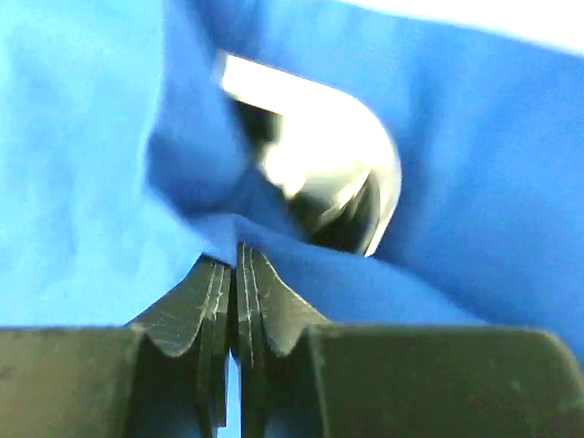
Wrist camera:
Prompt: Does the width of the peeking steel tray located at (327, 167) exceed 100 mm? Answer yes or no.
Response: no

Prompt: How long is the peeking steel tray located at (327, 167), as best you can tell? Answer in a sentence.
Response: Physically, the peeking steel tray located at (327, 167) is about 81 mm in length.

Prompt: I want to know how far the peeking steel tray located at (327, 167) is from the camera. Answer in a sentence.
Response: Seen from the camera, the peeking steel tray located at (327, 167) lies at a depth of 173 mm.

